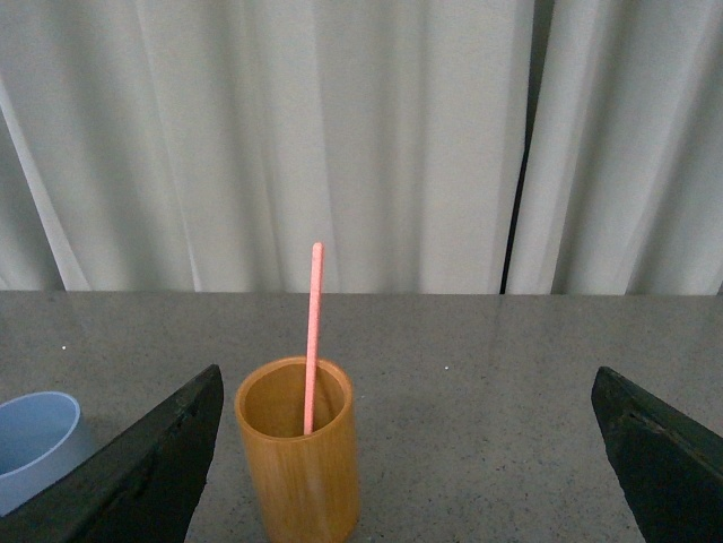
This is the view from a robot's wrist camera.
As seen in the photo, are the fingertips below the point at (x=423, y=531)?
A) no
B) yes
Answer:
A)
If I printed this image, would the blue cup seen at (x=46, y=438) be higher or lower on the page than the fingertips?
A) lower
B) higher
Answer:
A)
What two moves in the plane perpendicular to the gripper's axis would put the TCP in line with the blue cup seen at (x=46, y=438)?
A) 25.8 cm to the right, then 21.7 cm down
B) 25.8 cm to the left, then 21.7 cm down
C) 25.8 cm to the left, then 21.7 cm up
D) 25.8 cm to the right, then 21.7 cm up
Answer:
B)
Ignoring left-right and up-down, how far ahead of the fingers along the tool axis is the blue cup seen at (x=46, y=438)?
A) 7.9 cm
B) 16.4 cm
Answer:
B)
